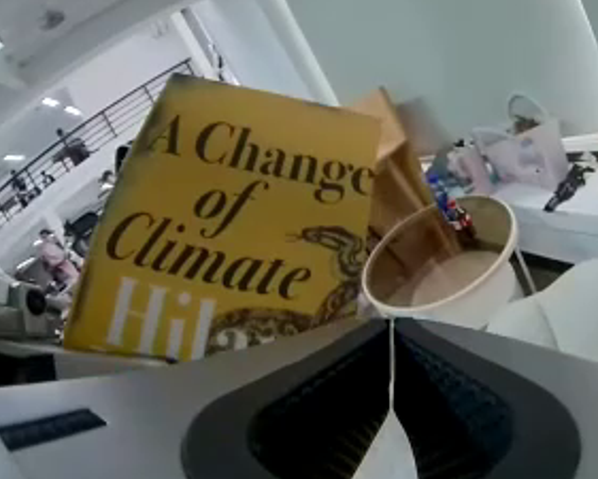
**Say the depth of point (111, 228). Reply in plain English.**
That's 7.4 inches.

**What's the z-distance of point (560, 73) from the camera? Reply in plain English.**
Roughly 28.1 inches.

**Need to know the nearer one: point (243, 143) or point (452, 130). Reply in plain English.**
Point (243, 143), by the look of it.

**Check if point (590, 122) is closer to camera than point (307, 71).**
yes

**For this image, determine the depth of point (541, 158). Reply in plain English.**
Approximately 34.9 inches.

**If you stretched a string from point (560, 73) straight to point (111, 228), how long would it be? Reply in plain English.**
47.6 inches or so.

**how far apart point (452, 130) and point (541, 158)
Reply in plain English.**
Roughly 22.6 inches in a straight line.

